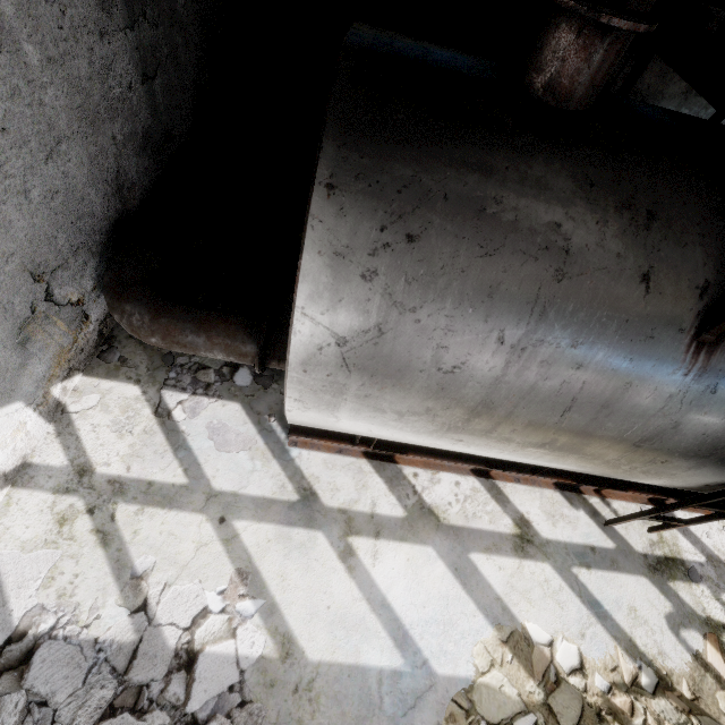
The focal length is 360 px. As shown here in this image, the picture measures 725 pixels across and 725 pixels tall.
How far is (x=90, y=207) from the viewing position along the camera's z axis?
4.20 meters

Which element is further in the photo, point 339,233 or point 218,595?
point 218,595

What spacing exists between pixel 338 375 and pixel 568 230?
5.64ft

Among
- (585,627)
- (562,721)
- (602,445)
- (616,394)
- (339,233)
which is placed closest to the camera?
(339,233)

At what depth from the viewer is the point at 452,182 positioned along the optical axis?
2.13 metres

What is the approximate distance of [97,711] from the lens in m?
3.01

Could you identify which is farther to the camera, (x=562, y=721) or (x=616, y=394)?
(x=562, y=721)

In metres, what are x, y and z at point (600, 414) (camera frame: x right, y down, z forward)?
(1.77, 0.38, 2.69)

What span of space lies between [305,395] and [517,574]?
352 cm

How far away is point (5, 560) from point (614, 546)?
22.3ft

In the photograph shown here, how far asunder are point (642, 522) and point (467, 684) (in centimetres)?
323

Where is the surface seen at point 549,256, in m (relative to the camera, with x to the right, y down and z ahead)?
(1.15, -0.65, 2.22)

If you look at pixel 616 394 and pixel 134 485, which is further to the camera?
pixel 134 485

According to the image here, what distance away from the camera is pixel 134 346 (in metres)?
4.96

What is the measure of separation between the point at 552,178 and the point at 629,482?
14.5ft

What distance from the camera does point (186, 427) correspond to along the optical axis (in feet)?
14.7

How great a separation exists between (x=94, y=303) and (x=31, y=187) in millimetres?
1515

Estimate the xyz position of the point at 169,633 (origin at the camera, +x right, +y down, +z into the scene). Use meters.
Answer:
(-1.81, 2.55, 3.40)

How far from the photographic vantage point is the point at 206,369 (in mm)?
4949

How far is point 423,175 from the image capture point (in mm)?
2117

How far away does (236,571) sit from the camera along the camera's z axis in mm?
3766

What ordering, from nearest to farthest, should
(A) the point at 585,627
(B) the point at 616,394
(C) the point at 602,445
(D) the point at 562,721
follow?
(B) the point at 616,394, (C) the point at 602,445, (D) the point at 562,721, (A) the point at 585,627

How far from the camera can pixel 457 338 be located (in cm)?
236
